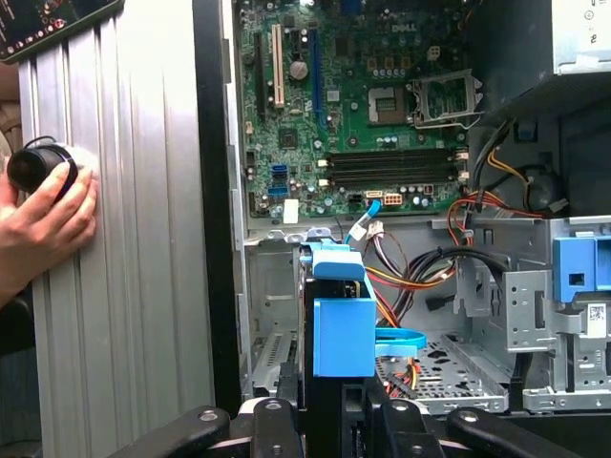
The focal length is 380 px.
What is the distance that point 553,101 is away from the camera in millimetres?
339

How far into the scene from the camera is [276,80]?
1.319ft

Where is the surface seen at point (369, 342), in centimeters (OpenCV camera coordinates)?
(2.1, 3.5, 12.1)

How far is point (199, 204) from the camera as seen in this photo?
44.6cm

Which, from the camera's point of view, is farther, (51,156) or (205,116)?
(51,156)

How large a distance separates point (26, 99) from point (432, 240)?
1.673 ft

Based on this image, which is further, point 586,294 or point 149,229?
point 149,229

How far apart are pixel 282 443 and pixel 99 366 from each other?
0.456 meters

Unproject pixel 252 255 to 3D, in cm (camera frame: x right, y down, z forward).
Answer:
(-6.2, 2.5, 44.0)

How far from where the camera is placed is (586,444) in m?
0.269

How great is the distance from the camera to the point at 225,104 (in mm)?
266

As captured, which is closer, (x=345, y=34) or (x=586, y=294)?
(x=586, y=294)

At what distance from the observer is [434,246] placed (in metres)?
0.434

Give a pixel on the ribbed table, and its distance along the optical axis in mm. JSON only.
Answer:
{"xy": [143, 238], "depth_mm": 450}

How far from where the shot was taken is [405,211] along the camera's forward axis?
422 millimetres

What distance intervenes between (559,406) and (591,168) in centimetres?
23.8

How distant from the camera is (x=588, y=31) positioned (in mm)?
270

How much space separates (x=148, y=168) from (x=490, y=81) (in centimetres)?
38.3
